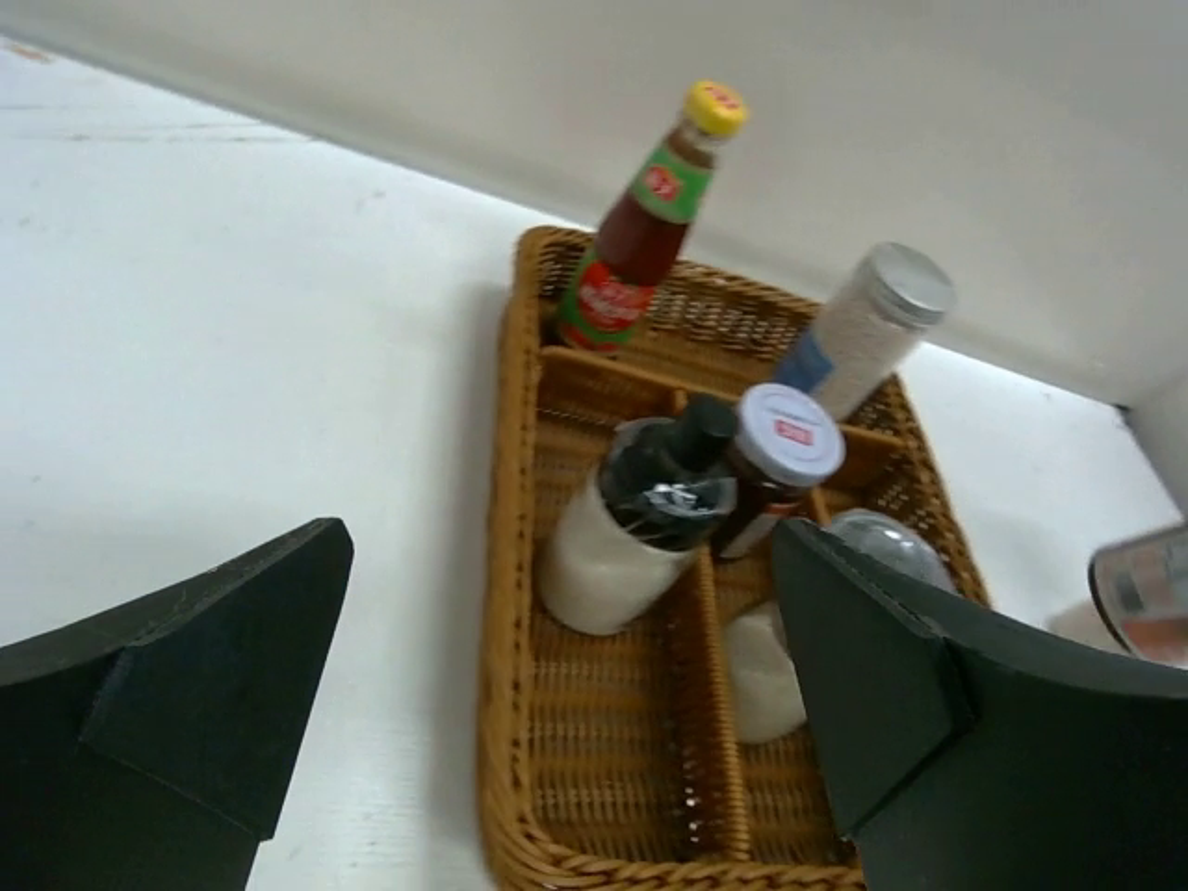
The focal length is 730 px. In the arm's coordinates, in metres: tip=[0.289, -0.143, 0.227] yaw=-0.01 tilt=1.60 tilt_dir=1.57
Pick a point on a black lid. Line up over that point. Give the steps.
Black lid: at (702, 431)
Spot straight below the gripper: (373, 812)
Offset right in the picture ≈ 0.081 m
Offset up in the picture ≈ 0.109 m
Picture right, in the arm's axes = (cos(yaw), sin(yaw)) = (cos(-0.01), sin(-0.01)) = (1.000, -0.010)
Picture up, in the arm's axes = (-sin(yaw), cos(yaw)) = (0.010, 1.000)
Move = offset right × picture right + offset up × picture up = 0.081 × (1.000, -0.010) + 0.109 × (0.010, 1.000) = (0.082, 0.108) m
New position = tip + move = (0.289, -0.143) + (0.082, 0.108) = (0.371, -0.035) m
Length of the move = √(0.082² + 0.108²) = 0.136 m
Lined up to begin with (within 0.02 m)? 0.136 ≥ 0.02, so no
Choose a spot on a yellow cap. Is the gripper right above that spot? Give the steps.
Yellow cap: at (715, 106)
Spot straight below the gripper: (373, 812)
Offset right in the picture ≈ 0.079 m
Offset up in the picture ≈ 0.283 m
Picture right, in the arm's axes = (cos(yaw), sin(yaw)) = (cos(-0.01), sin(-0.01)) = (1.000, -0.010)
Picture up, in the arm's axes = (-sin(yaw), cos(yaw)) = (0.010, 1.000)
Move = offset right × picture right + offset up × picture up = 0.079 × (1.000, -0.010) + 0.283 × (0.010, 1.000) = (0.082, 0.282) m
New position = tip + move = (0.289, -0.143) + (0.082, 0.282) = (0.371, 0.139) m
Length of the move = √(0.082² + 0.282²) = 0.294 m
Lined up (within 0.02 m)? 0.294 ≥ 0.02, so no
